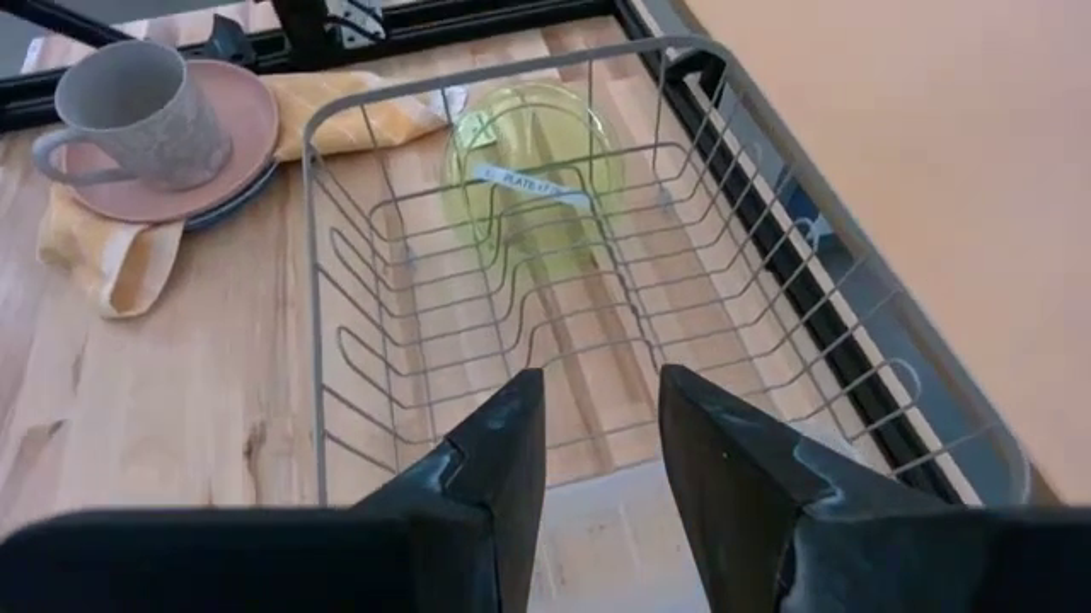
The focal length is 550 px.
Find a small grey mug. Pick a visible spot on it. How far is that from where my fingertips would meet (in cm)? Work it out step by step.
Where the fingertips would meet: pixel (596, 398), depth ~ 10.9 cm
Small grey mug: pixel (133, 108), depth ~ 48.8 cm
Forward = object depth - fingertip depth = 48.8 - 10.9 = 37.9 cm
Right of the fingertips ~ -37.8 cm
Down from the fingertips ~ -19.5 cm
Straight-line distance = sqrt(forward**2 + right**2 + down**2) = sqrt(37.9**2 + (-37.8)**2 + (-19.5)**2) = 57.0 cm
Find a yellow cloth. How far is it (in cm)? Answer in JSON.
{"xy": [115, 254], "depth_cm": 45.9}
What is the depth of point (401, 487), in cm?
6.3
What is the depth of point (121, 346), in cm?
45.9
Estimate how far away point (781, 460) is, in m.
0.068
